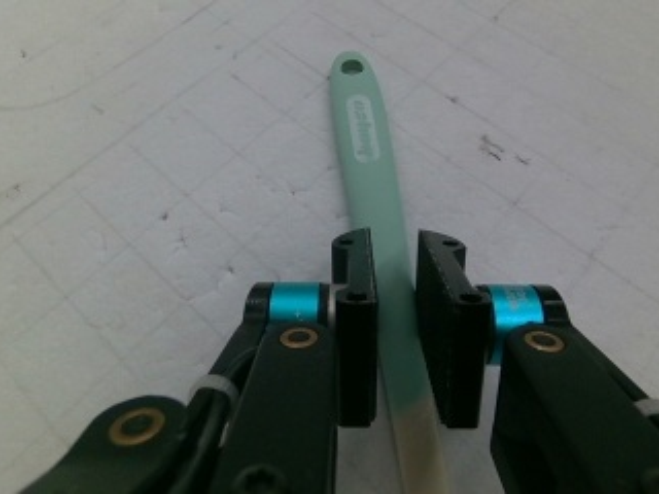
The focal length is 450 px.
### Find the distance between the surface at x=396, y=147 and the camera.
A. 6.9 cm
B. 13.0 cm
B

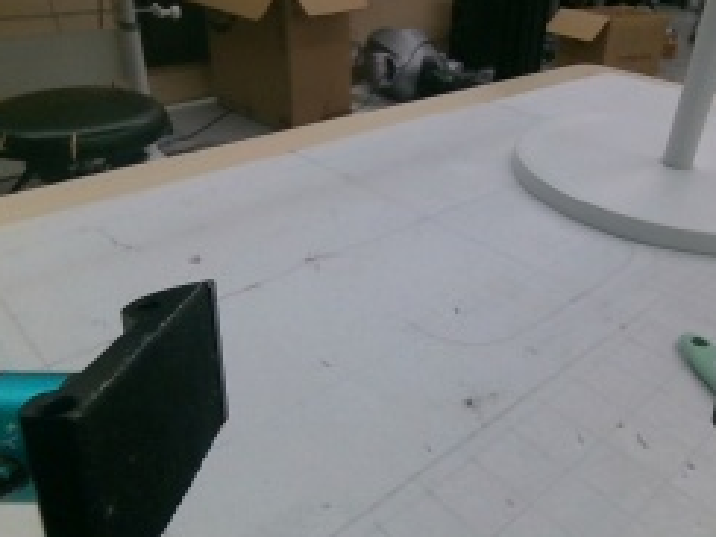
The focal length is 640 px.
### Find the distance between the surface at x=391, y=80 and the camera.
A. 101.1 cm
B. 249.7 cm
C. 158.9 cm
B

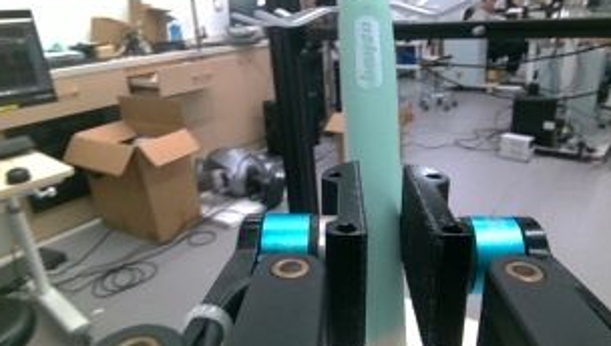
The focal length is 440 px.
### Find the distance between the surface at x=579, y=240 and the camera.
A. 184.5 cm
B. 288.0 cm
A

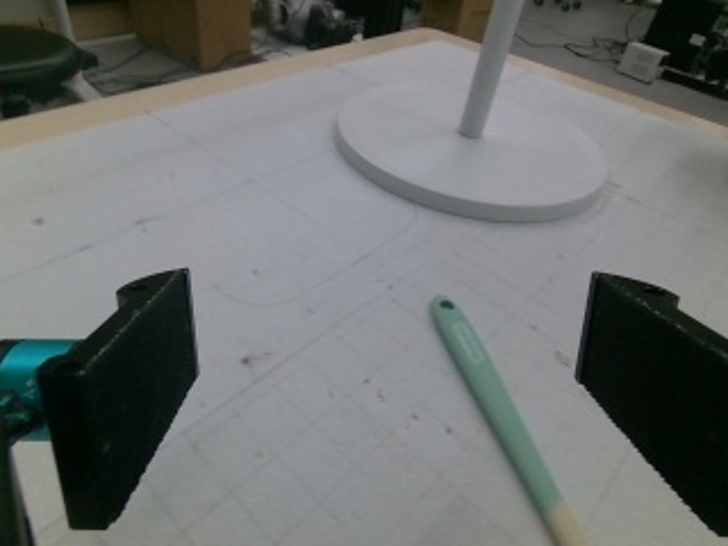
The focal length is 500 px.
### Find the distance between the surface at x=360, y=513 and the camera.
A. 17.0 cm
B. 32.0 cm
A

